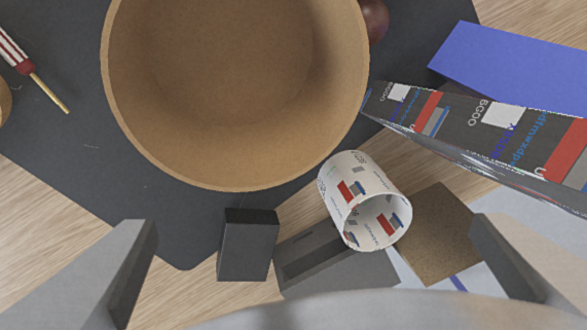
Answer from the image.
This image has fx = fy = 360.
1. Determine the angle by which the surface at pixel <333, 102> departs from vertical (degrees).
6
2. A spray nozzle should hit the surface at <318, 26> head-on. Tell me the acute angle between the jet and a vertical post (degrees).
81
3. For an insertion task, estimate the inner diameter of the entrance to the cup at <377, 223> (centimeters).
6.6
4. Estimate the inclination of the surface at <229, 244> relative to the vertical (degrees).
89
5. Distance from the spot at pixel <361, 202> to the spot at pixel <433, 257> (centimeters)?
9.3
